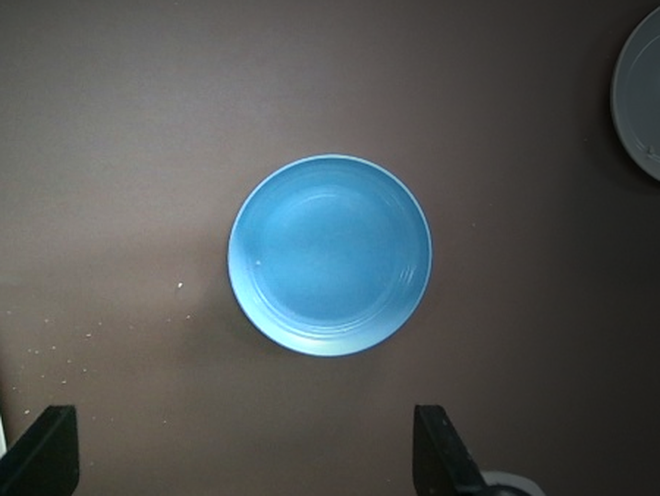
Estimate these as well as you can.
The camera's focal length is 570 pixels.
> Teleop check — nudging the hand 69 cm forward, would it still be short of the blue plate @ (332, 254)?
No
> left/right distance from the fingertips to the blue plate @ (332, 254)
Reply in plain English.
5.8 cm right, approximately.
